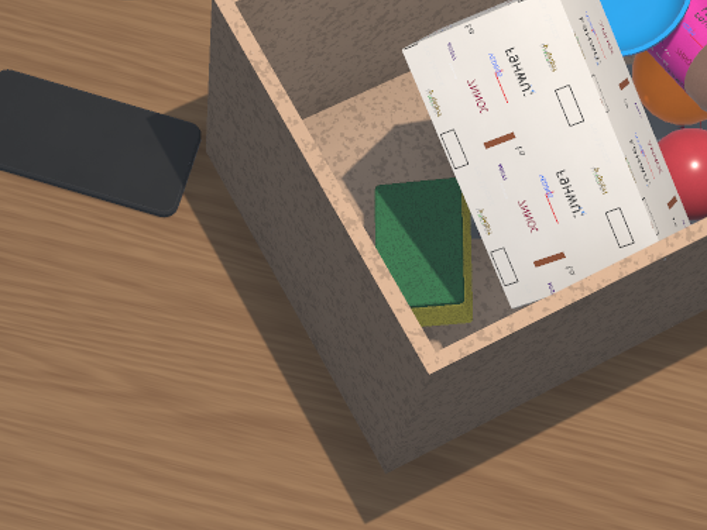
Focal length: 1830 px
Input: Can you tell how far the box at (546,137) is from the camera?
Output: 1048 mm
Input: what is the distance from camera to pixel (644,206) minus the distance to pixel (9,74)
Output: -234 mm
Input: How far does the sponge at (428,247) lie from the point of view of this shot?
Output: 1192 mm
